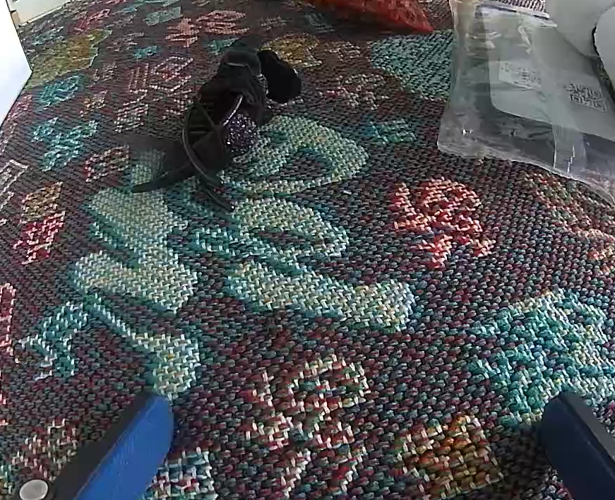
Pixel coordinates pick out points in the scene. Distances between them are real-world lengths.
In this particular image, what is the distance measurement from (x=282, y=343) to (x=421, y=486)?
0.186 ft

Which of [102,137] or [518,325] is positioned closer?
[518,325]

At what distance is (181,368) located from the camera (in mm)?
123

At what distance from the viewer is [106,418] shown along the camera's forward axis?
0.375ft

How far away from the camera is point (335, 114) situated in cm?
19.7

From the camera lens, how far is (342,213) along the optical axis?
0.157m

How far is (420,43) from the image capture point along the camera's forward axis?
0.789ft

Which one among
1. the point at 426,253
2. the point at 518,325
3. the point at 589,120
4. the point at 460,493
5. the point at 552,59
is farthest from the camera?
the point at 552,59

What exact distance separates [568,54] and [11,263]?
315 millimetres

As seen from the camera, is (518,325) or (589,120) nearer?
(518,325)

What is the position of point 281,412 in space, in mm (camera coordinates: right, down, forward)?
(-8, 44, 113)

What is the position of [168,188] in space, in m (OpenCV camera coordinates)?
(-0.059, -0.026, 0.176)

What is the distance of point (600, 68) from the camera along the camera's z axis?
200 millimetres

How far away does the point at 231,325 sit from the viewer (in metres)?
0.132

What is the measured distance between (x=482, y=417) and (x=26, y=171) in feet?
0.790

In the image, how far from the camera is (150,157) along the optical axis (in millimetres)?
189

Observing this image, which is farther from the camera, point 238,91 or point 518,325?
point 238,91

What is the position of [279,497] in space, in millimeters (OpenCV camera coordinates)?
(-9, 62, 97)

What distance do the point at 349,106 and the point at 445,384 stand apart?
13.9 cm

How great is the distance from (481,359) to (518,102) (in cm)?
12.4

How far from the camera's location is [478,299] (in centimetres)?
12.9

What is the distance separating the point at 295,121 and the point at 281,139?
0.014 m

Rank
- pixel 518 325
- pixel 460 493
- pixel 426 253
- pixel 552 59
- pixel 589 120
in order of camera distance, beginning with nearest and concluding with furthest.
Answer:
pixel 460 493
pixel 518 325
pixel 426 253
pixel 589 120
pixel 552 59
